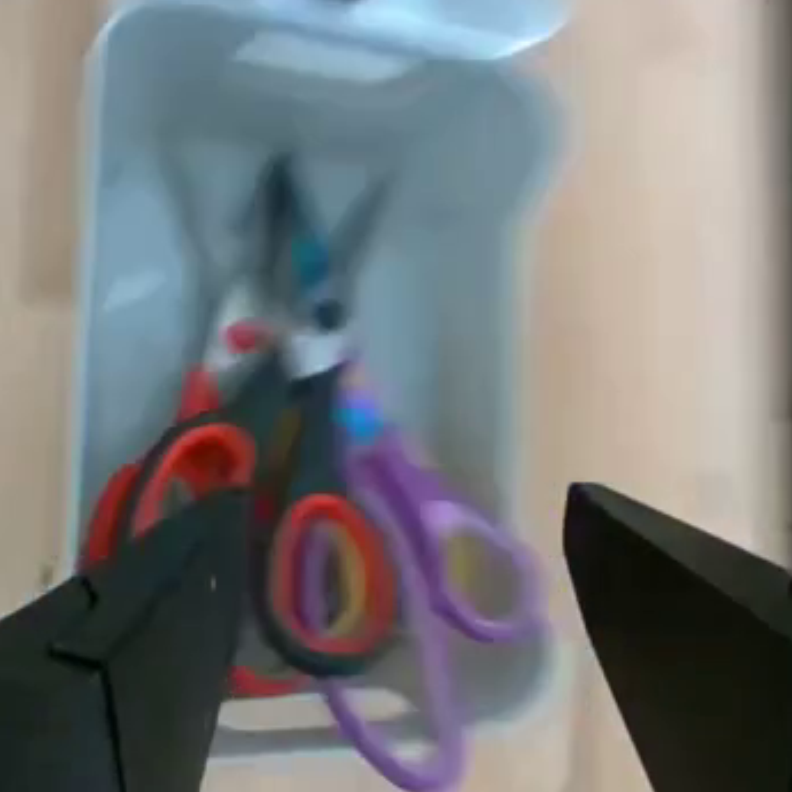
1. how far is the white bin located at (203, 86) away from the gripper tips
A. 68.8 cm
B. 16.3 cm
C. 42.6 cm
D. 26.3 cm
B.
